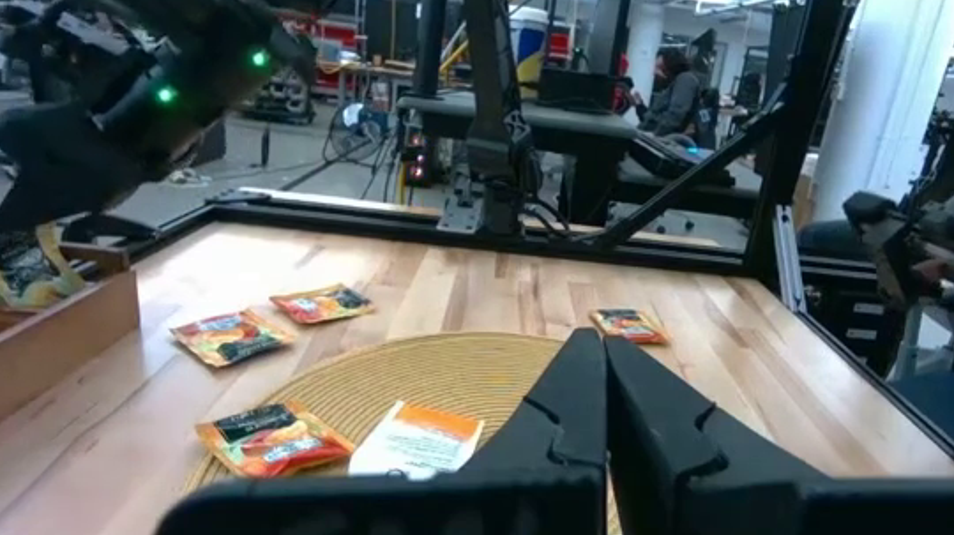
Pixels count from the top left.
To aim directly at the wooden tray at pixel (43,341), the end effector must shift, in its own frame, down.
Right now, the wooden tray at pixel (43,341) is 0.429 m from the gripper tips.
